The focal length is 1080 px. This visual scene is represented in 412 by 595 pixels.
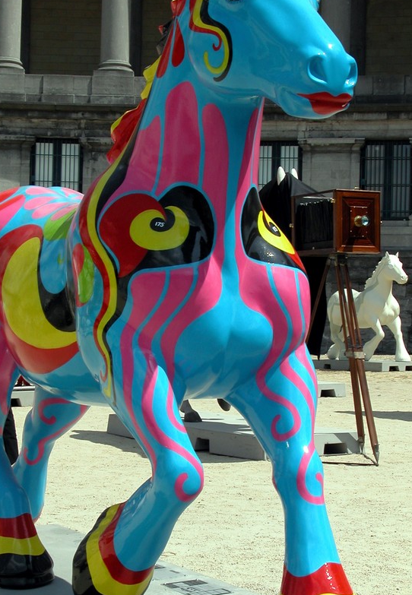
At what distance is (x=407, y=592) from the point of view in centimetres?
544

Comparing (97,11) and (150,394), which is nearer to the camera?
(150,394)

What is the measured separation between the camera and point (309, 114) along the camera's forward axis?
3.39 m

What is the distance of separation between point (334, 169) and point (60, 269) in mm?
28189

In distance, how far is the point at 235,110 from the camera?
3.73m

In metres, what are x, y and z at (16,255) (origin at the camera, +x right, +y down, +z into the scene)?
(-0.81, -0.18, 4.61)

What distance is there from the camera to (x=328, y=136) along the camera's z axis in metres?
31.8

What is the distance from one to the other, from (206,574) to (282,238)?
2356 mm

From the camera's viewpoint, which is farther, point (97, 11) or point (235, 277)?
point (97, 11)

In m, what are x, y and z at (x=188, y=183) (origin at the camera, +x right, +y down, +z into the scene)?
(-0.06, -0.39, 3.71)

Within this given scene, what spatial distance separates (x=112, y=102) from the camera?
32410 millimetres

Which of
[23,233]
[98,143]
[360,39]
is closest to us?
[23,233]

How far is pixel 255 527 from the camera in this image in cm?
704

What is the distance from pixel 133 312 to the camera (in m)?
3.63

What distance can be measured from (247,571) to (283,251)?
2.51m

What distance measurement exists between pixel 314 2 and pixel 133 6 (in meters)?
38.1

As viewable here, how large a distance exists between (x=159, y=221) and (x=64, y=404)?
1688mm

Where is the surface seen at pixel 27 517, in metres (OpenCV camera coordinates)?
(-0.79, 0.98, 4.76)

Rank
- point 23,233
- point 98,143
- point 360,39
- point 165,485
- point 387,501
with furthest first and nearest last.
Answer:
point 360,39, point 98,143, point 387,501, point 23,233, point 165,485

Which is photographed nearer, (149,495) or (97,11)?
(149,495)

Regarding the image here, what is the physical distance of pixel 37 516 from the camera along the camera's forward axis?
206 inches

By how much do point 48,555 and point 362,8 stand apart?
123 feet

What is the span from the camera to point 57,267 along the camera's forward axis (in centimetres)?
426
